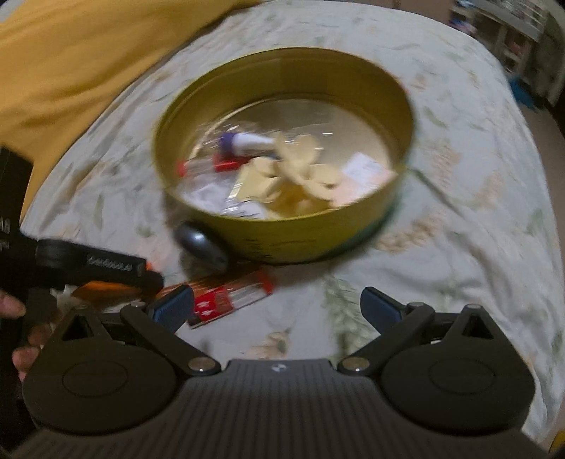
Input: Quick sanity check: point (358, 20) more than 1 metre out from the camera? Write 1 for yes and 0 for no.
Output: 0
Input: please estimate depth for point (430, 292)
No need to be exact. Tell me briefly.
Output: I'd estimate 0.20 metres.
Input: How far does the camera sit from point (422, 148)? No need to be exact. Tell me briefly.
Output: Roughly 0.28 metres.
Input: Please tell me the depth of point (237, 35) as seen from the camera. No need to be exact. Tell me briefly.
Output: Estimated at 0.51 metres.
